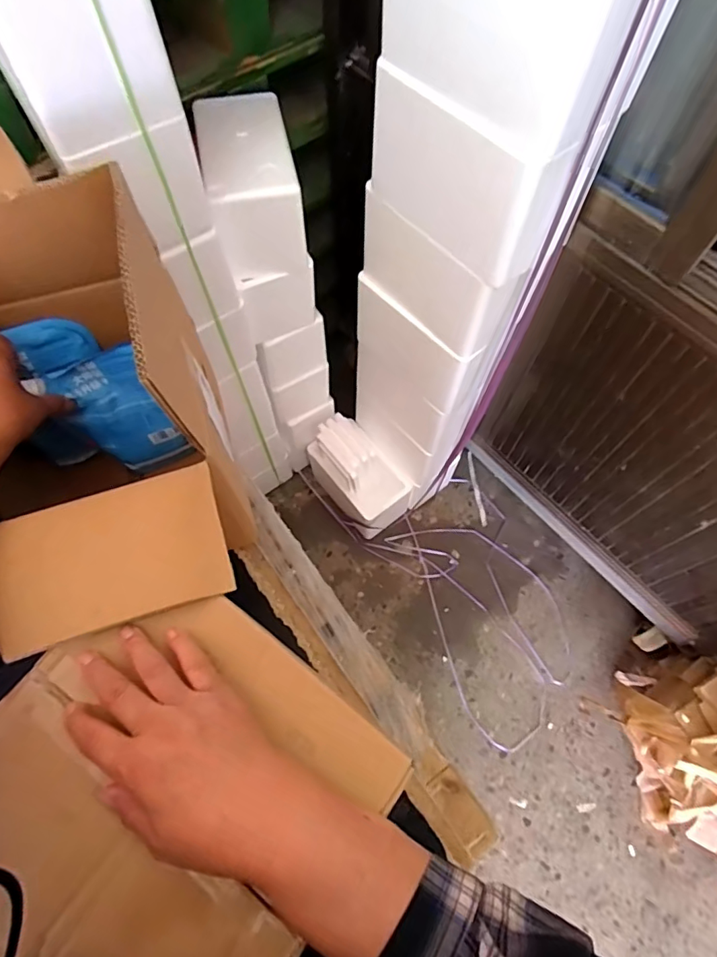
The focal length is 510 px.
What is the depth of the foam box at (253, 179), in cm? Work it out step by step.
Endpoints: (234, 96), (269, 273)
Real span ≈ 30.8 cm
Span in the image = √((269 - 234)² + (273 - 96)²) = 180 px
Distance = focal length · real span / span in the image = 510 · 30.8 / 180 = 87.3 cm
